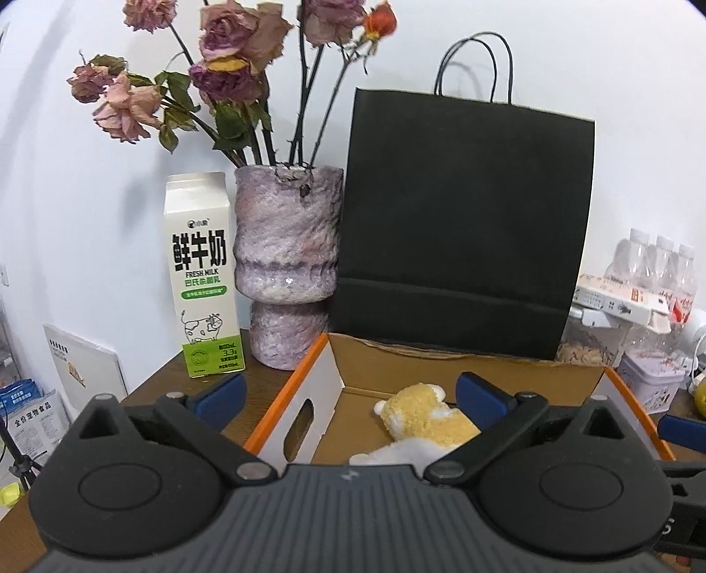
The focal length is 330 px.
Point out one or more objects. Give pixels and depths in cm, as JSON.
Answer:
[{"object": "cardboard box", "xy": [335, 366], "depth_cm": 34.4}]

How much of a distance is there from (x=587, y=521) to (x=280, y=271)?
33.0cm

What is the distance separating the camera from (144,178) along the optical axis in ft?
1.57

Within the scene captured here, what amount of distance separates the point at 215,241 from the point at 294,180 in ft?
0.34

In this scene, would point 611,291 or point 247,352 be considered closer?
point 611,291

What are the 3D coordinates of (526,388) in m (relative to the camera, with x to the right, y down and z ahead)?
(0.188, 0.102, 0.309)

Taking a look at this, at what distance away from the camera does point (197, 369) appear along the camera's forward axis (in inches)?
14.03

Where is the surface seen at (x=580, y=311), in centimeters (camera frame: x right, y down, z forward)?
(25.1, 1.9, 29.8)

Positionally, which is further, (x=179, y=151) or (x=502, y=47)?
(x=179, y=151)

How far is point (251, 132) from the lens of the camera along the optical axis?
0.997 ft

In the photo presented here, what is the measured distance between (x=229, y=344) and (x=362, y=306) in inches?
6.38

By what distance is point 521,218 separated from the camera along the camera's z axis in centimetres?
28.3

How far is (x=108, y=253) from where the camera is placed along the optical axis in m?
0.55

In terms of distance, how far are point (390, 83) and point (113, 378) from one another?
0.88m

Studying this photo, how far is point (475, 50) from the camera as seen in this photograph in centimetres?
32.4

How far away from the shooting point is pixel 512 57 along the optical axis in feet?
1.03

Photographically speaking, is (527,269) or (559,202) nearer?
(559,202)

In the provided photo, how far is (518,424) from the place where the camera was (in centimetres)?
7.5
